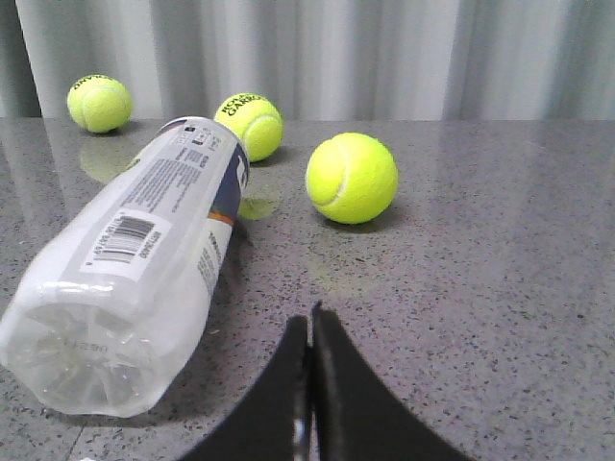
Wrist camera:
(1) Is the surface at <18, 181> farther from the camera than the surface at <411, 406>, or is it the other way around?
Solution: That's the surface at <18, 181>.
(2) Depth-wise, which is further back, the surface at <600, 211> or the surface at <306, 157>?
Solution: The surface at <306, 157>.
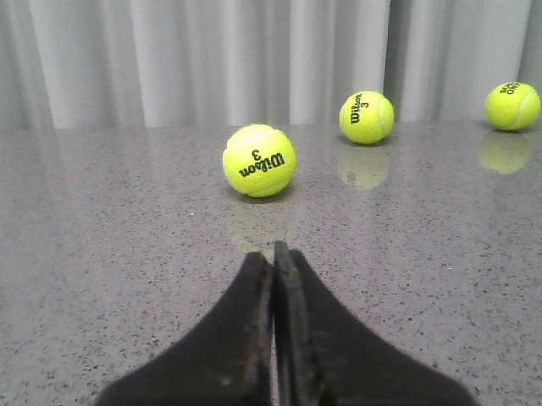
(3) Is the surface at <429, 24> farther from the camera than the surface at <203, 238>, or is it the other way around?
Solution: That's the surface at <429, 24>.
(4) Depth-wise, which is further back, the surface at <73, 238> or the surface at <419, 274>?
Solution: The surface at <73, 238>.
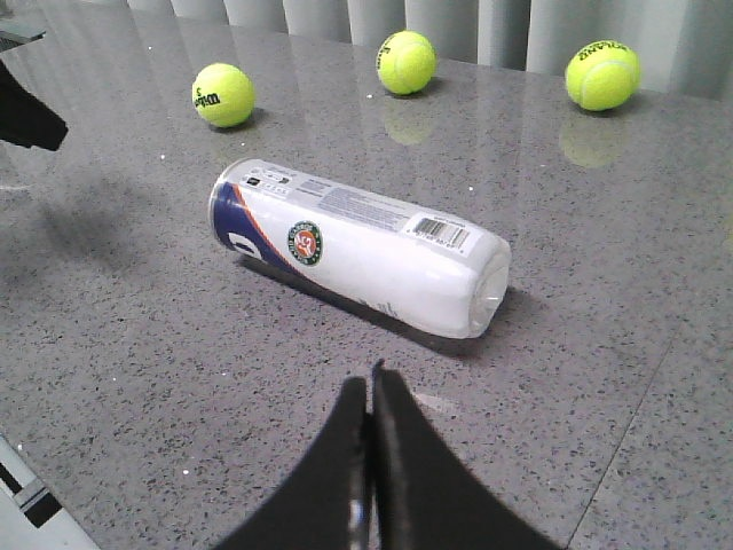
(5) Is the surface at <60, 470> farther from the camera than the surface at <206, 38>, or is it the other way around?
Solution: That's the surface at <206, 38>.
(6) Depth-wise, which is further back, the surface at <475, 394> or the surface at <370, 399>?
Solution: The surface at <475, 394>.
